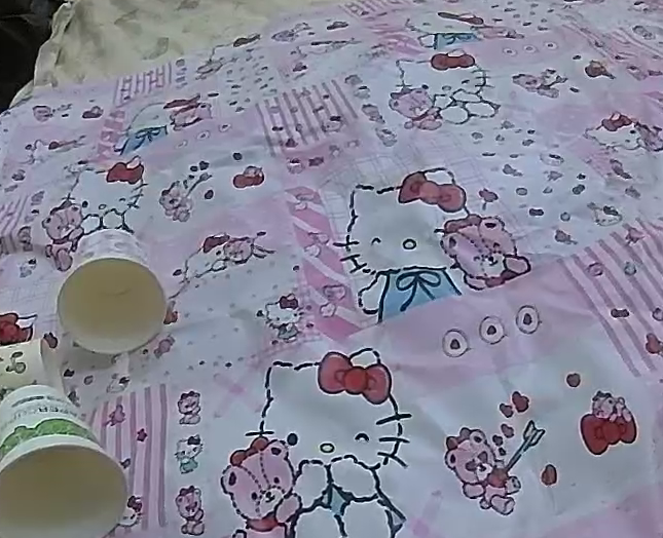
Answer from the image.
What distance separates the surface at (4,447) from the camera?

0.273m

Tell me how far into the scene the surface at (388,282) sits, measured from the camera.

0.392m

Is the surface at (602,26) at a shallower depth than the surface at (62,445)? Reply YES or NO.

NO

